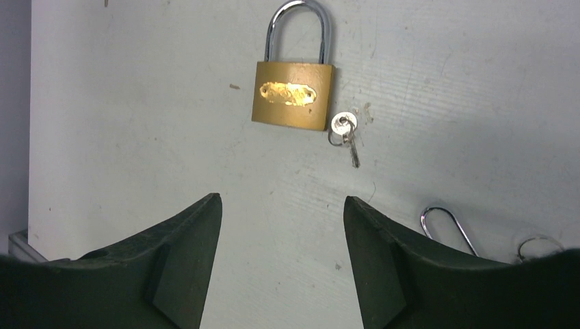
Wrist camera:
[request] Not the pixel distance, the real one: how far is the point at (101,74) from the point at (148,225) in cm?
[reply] 20.0
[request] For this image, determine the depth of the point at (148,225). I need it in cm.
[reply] 35.8
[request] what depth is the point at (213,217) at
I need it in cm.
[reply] 13.3
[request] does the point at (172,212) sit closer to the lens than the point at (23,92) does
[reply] Yes
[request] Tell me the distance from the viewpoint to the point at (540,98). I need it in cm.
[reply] 17.6
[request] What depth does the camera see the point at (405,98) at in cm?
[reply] 21.0
